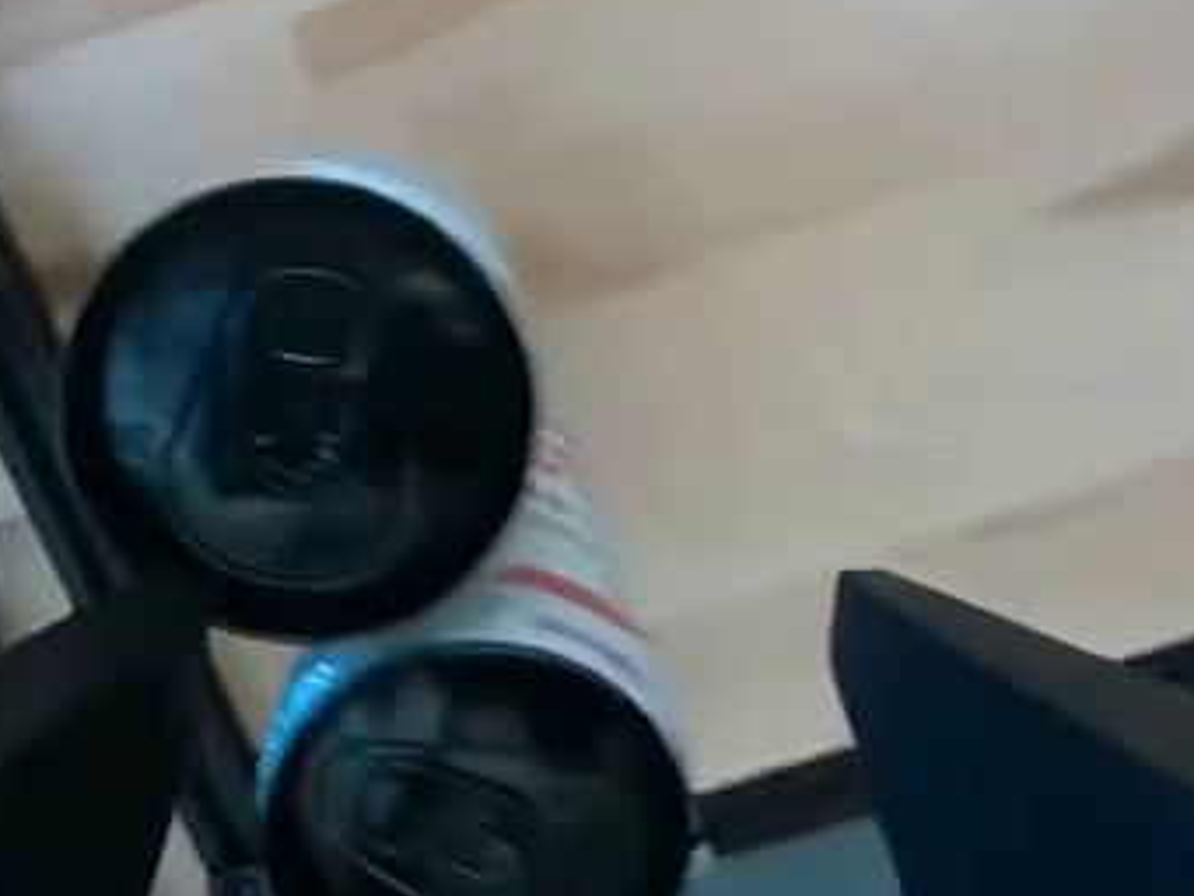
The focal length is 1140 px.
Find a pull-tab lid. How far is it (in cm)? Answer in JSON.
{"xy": [295, 376], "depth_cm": 13.0}
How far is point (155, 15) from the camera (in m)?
0.27
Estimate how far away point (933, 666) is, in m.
0.09
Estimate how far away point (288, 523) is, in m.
0.13
